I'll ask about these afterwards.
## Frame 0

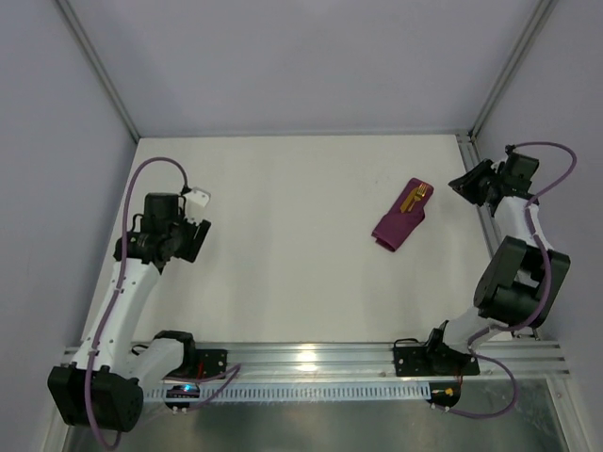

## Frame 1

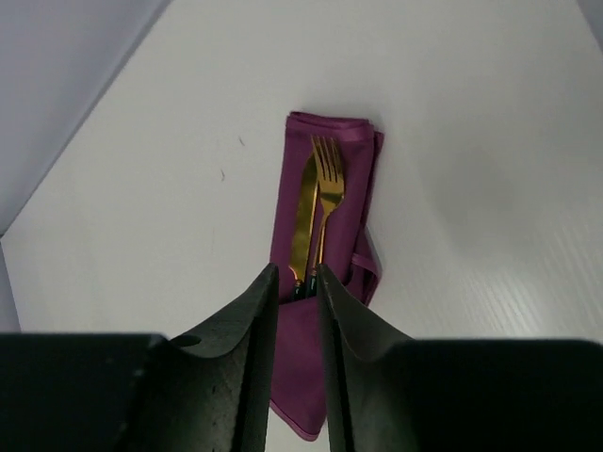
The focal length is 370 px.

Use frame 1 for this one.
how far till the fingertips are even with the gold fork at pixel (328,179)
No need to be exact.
about 5 inches
